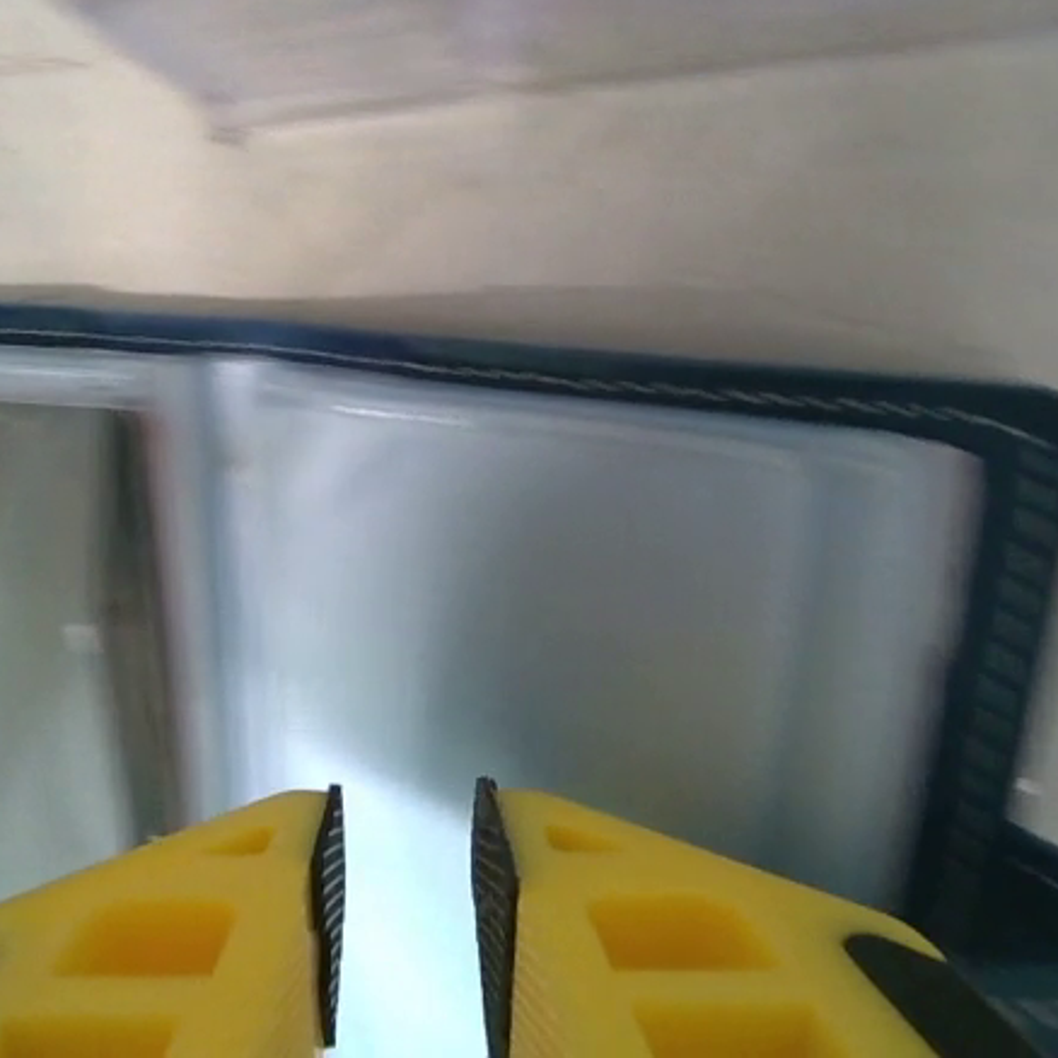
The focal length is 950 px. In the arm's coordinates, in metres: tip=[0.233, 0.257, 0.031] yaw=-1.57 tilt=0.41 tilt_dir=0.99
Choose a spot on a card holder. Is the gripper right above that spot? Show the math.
Card holder: pixel (421, 532)
Spot straight below the gripper: (467, 738)
Gap right in the image ≈ -0.005 m
Gap up in the image ≈ 0.024 m
Image right, in the arm's axes = (cos(yaw), sin(yaw)) = (cos(-1.57), sin(-1.57)) = (0.001, -1.000)
Image up, in the arm's axes = (-sin(yaw), cos(yaw)) = (1.000, 0.001)
Move = gap right × image right + gap up × image up = -0.005 × (0.001, -1.000) + 0.024 × (1.000, 0.001) = (0.024, 0.005) m
Goal = tip + move = (0.233, 0.257) + (0.024, 0.005) = (0.257, 0.262) m
Distance to move = √(0.024² + 0.005²) = 0.025 m
Lined up (within 0.02 m)? 0.025 ≥ 0.02, so no
